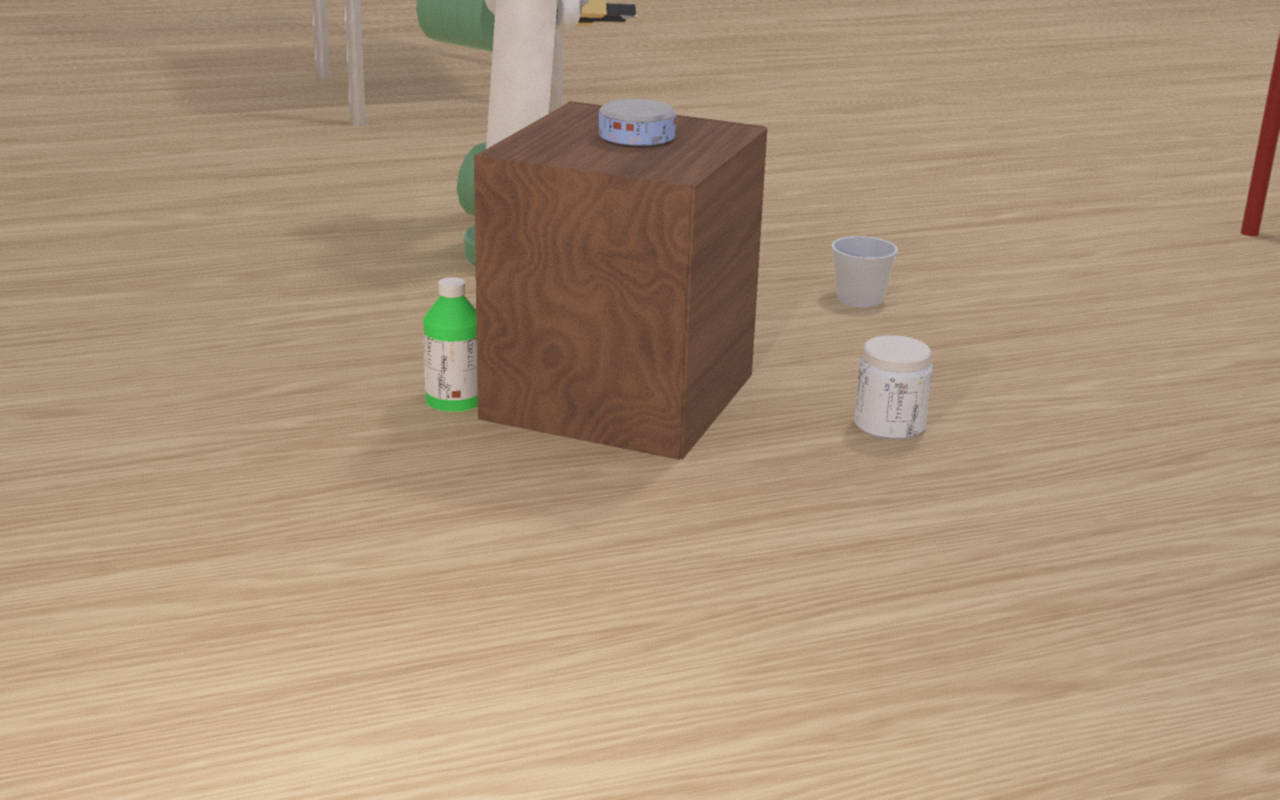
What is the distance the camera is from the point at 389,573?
1.537 meters

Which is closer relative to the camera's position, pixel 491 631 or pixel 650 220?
pixel 491 631

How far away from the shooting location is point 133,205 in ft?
8.236

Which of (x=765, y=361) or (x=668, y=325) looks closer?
(x=668, y=325)

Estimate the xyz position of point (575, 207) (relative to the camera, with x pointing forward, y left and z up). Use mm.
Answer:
(1697, 68, 203)

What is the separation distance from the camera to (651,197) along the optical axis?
1.660 meters

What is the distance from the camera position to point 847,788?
126.4 centimetres

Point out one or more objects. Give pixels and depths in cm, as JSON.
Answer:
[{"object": "can", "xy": [637, 123], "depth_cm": 174.5}, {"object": "cup", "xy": [862, 269], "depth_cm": 217.0}]

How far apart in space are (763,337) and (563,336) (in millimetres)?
413

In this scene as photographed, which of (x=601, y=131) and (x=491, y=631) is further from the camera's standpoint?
(x=601, y=131)

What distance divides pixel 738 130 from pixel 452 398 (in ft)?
1.479

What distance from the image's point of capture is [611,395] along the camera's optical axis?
1.771m

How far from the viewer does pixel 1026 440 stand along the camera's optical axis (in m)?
1.840

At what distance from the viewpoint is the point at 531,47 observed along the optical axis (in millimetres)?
2204

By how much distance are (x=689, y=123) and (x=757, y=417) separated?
0.350m

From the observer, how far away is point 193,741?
1295 millimetres

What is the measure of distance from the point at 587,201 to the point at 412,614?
0.484 meters

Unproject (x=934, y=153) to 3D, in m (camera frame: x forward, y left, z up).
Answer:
(2.904, -0.532, 0.445)
